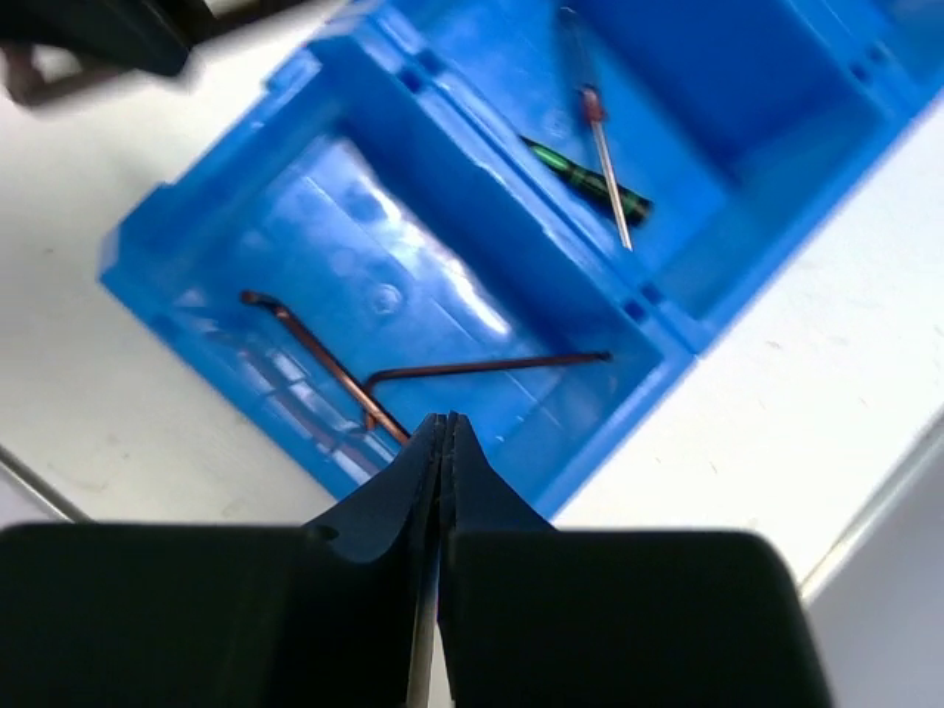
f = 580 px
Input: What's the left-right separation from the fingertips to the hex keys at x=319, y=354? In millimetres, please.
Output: left: 84 mm
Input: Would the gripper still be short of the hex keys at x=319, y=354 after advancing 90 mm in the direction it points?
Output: yes
